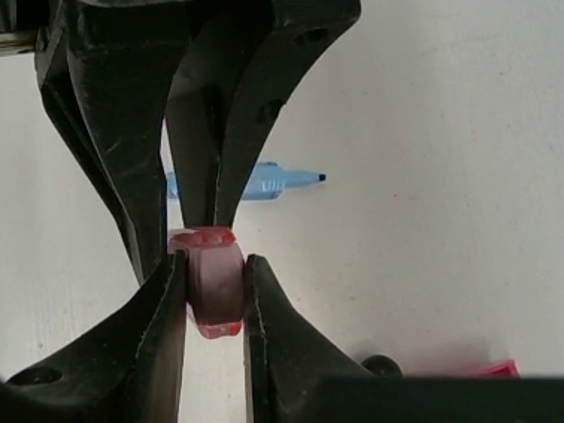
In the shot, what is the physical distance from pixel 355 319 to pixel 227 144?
0.29 metres

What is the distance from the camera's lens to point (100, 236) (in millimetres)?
416

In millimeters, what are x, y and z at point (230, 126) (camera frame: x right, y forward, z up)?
(-14, 152, 22)

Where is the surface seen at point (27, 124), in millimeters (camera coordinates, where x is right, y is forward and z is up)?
(-191, 425, 65)

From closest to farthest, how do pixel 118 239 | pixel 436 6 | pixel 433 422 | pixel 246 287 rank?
pixel 433 422 < pixel 246 287 < pixel 118 239 < pixel 436 6

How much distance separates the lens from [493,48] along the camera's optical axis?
0.48 meters

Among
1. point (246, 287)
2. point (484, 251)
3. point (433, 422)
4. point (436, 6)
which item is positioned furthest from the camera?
point (436, 6)

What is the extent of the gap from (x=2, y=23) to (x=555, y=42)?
17.61 inches

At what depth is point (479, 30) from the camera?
47.9 cm

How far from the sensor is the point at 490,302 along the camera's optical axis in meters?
0.44

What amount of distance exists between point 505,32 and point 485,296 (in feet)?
0.70

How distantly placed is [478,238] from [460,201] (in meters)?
0.03

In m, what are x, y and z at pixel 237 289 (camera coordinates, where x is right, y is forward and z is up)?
(-0.010, 0.136, -0.018)

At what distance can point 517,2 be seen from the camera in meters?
0.49

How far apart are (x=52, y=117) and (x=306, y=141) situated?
27.8 centimetres

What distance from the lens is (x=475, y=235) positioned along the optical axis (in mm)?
446

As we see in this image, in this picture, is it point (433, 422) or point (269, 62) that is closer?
point (433, 422)

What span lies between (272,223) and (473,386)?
0.40m

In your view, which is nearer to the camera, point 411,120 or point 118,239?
point 118,239

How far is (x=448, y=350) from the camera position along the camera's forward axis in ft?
1.40

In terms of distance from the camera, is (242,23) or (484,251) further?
(484,251)

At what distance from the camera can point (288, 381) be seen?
0.07 meters

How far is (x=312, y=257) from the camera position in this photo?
1.410 ft
